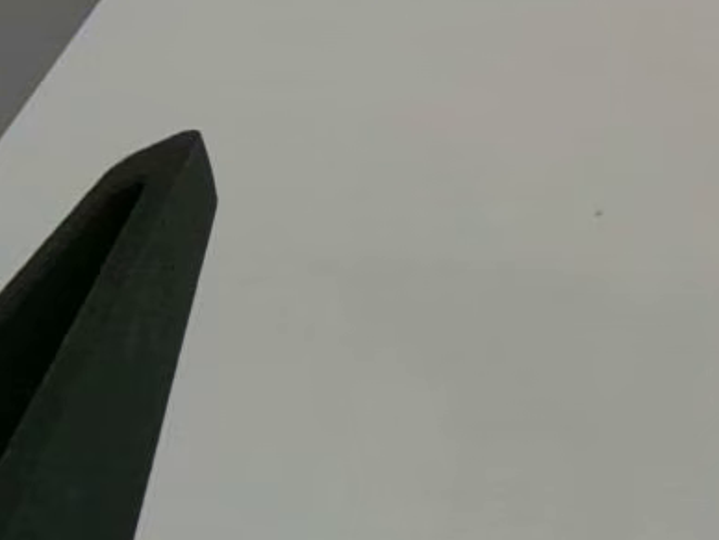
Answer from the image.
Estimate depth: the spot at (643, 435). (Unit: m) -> 0.371
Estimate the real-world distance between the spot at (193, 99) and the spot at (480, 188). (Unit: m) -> 0.133
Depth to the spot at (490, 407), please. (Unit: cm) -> 38.5
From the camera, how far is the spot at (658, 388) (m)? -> 0.385
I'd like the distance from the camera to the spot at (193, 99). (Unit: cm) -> 51.9
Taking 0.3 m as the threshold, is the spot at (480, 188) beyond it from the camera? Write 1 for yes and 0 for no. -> 1
